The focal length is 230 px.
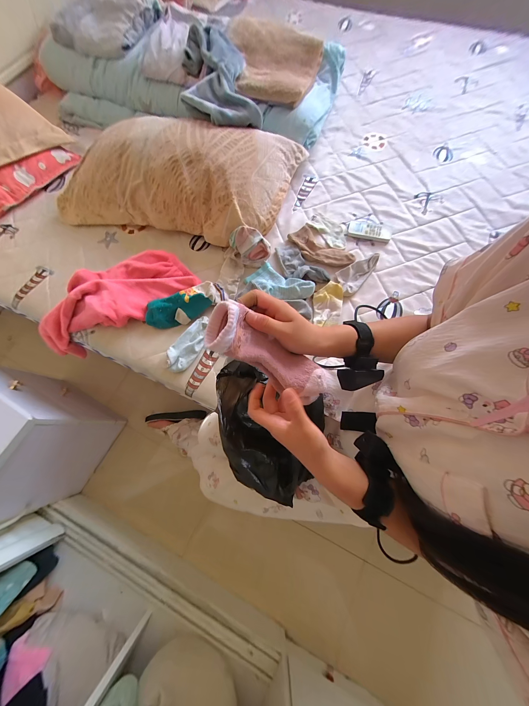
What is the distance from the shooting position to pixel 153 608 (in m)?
0.706

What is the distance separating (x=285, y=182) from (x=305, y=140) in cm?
18.7

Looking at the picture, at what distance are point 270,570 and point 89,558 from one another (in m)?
0.763

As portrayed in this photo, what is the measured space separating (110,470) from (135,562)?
16.32 inches

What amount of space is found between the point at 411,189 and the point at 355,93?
1.998ft

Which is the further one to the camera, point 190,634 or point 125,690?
point 190,634

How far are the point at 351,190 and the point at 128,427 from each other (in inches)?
55.50

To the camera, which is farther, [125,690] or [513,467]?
[125,690]

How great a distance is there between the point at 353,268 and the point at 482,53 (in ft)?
4.314

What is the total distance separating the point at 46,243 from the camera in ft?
2.491

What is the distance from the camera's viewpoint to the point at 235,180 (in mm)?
627

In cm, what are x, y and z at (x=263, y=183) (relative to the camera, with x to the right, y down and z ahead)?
(-0.3, -49.5, 67.3)

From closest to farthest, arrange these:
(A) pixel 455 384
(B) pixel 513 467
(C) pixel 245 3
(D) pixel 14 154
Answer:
1. (B) pixel 513 467
2. (A) pixel 455 384
3. (D) pixel 14 154
4. (C) pixel 245 3

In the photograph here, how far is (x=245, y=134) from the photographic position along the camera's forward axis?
67.9 cm

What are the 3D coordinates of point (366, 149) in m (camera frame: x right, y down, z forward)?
(0.376, -0.748, 0.848)

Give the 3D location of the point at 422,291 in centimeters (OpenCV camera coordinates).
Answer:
(44.9, -17.5, 65.7)

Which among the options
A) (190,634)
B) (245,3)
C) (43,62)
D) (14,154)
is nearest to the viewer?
(190,634)

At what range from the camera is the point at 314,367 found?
0.978 feet

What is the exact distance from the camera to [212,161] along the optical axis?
0.629 metres

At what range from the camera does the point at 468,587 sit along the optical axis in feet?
0.612

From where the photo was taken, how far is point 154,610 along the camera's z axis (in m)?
0.702

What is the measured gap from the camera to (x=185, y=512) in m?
1.175
